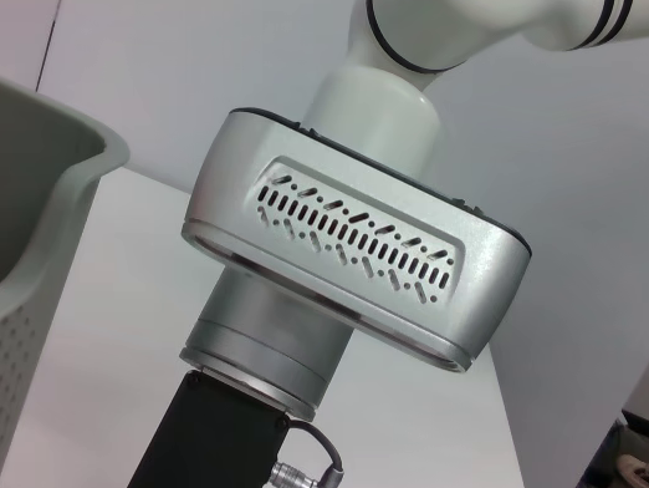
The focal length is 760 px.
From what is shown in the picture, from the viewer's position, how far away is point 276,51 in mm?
798

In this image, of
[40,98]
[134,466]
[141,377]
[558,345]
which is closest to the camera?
[40,98]

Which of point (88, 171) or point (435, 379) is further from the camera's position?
point (435, 379)

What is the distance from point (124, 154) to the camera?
0.981 feet

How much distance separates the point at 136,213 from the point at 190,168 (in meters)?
0.119

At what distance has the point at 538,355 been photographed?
0.905 metres

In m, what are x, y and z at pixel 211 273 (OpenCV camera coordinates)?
(-0.104, 0.027, 0.695)

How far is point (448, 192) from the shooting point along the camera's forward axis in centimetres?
83.7

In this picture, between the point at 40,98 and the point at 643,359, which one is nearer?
the point at 40,98

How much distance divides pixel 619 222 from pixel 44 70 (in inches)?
25.46

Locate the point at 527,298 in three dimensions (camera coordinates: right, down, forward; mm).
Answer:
(232, 62, 879)

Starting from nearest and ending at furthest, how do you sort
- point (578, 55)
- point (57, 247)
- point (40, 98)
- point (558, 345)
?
point (57, 247) → point (40, 98) → point (578, 55) → point (558, 345)

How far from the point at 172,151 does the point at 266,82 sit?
135 millimetres

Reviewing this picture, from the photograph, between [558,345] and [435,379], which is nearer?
[435,379]

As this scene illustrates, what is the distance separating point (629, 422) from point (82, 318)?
2342mm

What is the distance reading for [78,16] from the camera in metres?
0.789

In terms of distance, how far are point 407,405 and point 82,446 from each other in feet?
0.909

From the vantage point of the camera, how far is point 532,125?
807mm

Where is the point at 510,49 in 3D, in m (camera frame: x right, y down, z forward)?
(0.190, -0.200, 0.781)

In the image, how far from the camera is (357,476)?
19.68 inches

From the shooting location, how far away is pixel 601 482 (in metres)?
2.195

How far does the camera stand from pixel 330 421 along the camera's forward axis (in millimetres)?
547

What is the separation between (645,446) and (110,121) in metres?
2.246
